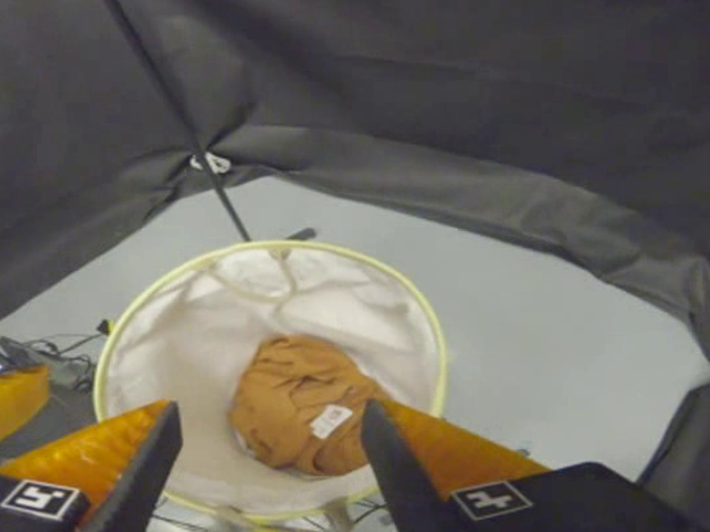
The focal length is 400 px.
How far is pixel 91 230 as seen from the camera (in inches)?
43.60

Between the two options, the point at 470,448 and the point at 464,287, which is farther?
the point at 464,287

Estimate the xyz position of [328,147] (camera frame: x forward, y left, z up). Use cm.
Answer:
(94.6, 5.5, 33.2)

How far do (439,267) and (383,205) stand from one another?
246 mm

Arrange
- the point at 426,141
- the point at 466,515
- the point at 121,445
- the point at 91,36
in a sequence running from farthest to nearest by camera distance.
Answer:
the point at 426,141 → the point at 91,36 → the point at 121,445 → the point at 466,515

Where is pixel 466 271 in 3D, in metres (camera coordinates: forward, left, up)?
(0.908, -0.264, -0.010)

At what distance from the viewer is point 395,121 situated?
829 millimetres

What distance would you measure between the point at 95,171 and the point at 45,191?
0.676 feet

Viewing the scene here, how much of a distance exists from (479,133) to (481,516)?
83.1 centimetres

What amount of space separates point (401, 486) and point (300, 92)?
90.6 centimetres

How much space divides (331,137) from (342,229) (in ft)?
0.877

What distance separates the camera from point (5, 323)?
1024 millimetres

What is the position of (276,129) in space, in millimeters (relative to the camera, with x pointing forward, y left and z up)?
(960, 185, 403)

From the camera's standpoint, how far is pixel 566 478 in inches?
3.18

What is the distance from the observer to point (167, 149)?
89.9 centimetres

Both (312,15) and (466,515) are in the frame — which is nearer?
(466,515)

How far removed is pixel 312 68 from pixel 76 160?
2.206 feet

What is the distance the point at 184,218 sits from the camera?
1153 millimetres

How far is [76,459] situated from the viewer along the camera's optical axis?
0.275ft

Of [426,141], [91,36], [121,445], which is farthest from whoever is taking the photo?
[426,141]

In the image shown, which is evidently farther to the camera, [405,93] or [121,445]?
[405,93]

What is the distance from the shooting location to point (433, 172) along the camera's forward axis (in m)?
0.934

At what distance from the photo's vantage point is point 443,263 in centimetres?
92.7
